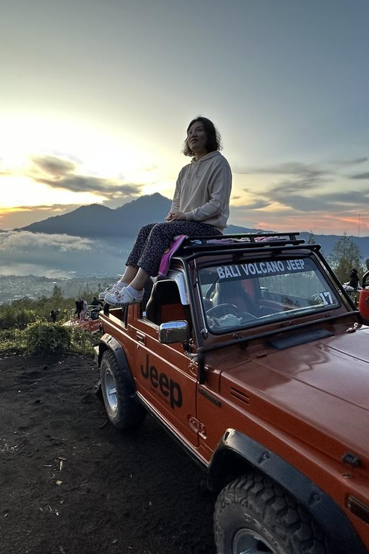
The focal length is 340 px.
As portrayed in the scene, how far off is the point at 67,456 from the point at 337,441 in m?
3.09

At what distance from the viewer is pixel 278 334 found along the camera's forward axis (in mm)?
2592

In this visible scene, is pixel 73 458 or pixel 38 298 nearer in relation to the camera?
pixel 73 458

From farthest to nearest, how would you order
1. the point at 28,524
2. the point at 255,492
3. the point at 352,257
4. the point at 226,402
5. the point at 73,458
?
1. the point at 352,257
2. the point at 73,458
3. the point at 28,524
4. the point at 226,402
5. the point at 255,492

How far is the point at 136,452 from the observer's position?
364 cm

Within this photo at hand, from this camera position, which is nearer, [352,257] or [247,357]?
[247,357]

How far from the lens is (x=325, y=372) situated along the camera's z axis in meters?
2.07

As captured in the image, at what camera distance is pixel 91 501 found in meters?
2.99

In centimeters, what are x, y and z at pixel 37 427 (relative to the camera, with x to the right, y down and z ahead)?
(-182, 186, 424)

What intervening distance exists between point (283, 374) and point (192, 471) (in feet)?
6.20

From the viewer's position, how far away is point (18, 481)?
10.8 ft

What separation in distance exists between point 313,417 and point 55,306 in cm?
1786

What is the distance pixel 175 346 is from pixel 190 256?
718 mm

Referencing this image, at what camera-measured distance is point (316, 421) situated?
166 centimetres

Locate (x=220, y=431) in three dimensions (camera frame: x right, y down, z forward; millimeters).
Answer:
(230, 975, 2162)

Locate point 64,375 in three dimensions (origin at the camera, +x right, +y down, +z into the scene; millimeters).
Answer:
(-2045, 1670, 5841)

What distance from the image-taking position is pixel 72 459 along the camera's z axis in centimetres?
360

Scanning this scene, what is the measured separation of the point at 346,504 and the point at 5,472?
130 inches

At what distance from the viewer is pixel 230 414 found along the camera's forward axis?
206cm

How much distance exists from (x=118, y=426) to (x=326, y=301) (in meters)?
2.63

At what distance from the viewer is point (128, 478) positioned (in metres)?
3.27

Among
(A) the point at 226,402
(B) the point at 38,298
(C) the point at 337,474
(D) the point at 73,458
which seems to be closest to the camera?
(C) the point at 337,474

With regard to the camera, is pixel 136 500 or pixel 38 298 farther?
pixel 38 298
